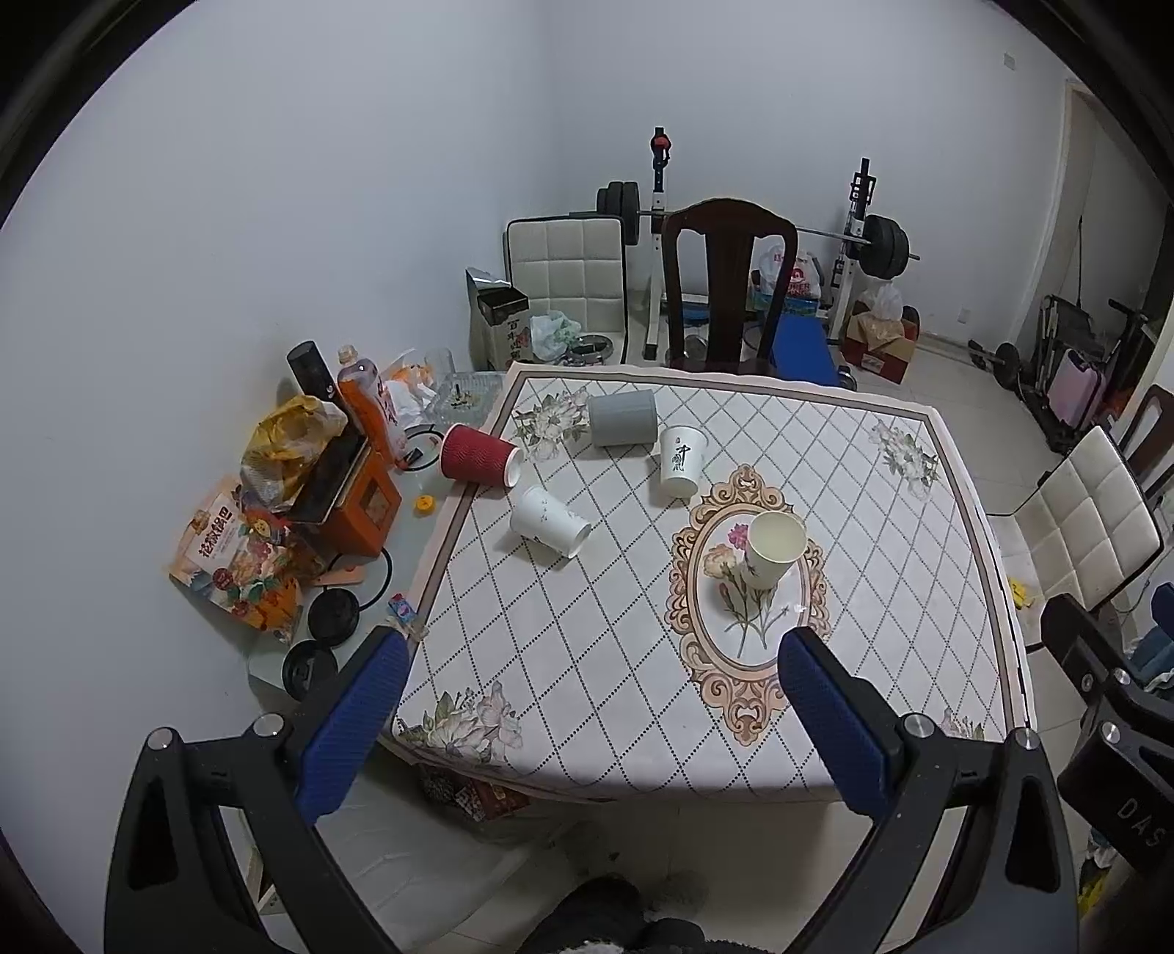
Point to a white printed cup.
x=680, y=461
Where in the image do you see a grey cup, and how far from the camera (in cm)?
x=622, y=418, 67 centimeters
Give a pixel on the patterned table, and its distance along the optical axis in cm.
x=880, y=587, 52 centimeters
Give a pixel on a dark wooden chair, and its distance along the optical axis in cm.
x=726, y=287, 126 centimeters
